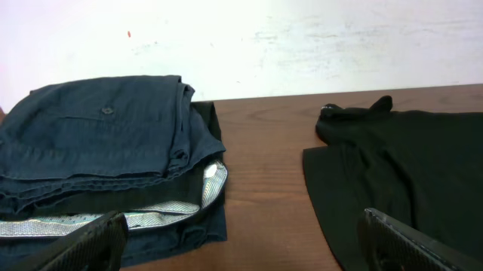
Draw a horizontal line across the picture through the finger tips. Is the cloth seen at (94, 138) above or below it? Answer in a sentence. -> In the picture, the cloth seen at (94, 138) is above the finger tips.
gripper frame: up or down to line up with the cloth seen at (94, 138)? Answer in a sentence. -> In the end effector's frame, pointing straight at the cloth seen at (94, 138) requires the gripper to move down.
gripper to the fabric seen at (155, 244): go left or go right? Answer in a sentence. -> To bring the tool in line with the fabric seen at (155, 244), nudge it left.
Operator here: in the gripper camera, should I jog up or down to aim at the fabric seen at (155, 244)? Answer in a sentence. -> In the gripper's camera frame, the direction toward the fabric seen at (155, 244) is down.
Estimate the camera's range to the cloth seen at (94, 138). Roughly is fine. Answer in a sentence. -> The cloth seen at (94, 138) has a depth from the camera of 29 cm.
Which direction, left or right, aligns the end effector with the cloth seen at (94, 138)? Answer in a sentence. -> In this image, the cloth seen at (94, 138) sits on the gripper's left.
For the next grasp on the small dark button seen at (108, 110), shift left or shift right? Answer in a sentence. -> Aligning the TCP with the small dark button seen at (108, 110) requires a shift to the left.
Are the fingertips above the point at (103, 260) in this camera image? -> Yes.
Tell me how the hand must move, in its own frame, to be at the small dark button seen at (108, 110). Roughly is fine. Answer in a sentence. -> In gripper coordinates, the offset from the fingertips to the small dark button seen at (108, 110) is 18 cm left, 4 cm down and 23 cm forward.
